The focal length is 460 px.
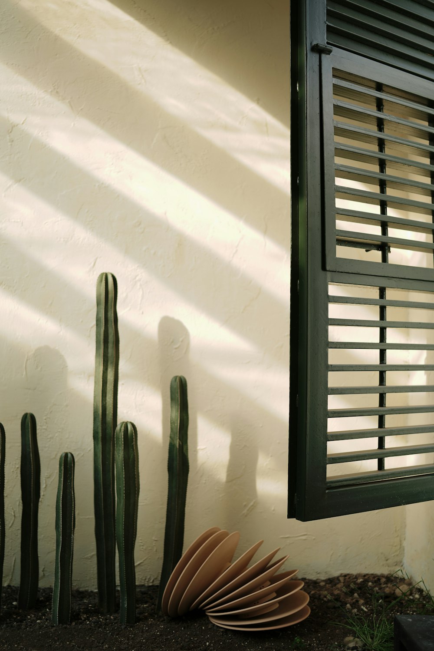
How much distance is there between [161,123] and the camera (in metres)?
1.69

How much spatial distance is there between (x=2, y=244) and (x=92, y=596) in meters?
1.23

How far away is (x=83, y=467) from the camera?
1611 mm

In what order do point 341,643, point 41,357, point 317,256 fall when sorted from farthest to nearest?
point 41,357 → point 341,643 → point 317,256

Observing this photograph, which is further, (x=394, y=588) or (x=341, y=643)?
(x=394, y=588)

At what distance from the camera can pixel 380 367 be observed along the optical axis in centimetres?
110

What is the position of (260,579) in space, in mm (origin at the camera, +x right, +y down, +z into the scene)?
(127, 741, 1354)

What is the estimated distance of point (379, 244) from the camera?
116 centimetres

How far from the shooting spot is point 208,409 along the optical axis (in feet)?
5.57

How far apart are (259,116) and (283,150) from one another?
0.51 feet

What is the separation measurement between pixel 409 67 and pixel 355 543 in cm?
162

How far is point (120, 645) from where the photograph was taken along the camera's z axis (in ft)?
4.20

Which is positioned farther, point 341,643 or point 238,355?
point 238,355

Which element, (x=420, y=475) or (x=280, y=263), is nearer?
(x=420, y=475)

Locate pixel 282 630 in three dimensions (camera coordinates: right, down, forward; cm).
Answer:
(20, 91, 139)

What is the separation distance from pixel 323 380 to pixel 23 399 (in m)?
1.08

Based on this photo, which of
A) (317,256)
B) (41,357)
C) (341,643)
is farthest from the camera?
(41,357)

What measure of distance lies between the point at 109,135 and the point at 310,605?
69.4 inches

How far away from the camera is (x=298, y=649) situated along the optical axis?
130cm

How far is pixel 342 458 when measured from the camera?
40.6 inches

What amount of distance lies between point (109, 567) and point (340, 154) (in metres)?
1.36

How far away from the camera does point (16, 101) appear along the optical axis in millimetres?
1601

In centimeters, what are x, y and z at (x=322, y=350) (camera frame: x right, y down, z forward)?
(23, 5, 103)
